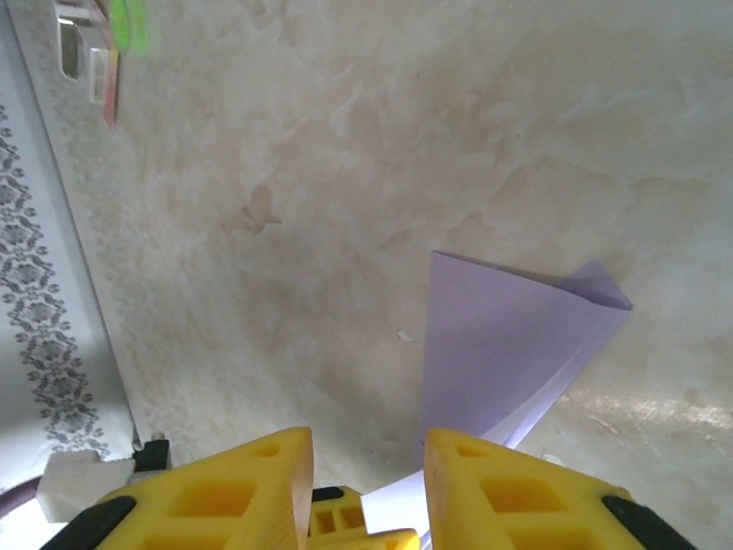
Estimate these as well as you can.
Operator: How far past the fingertips, in the pointing direction, is the paper plane near (504, 345)?
Robot: Approximately 79 mm
Operator: Relative to my fingertips, how far to the side is the paper plane near (504, 345)?
Robot: Right by 54 mm
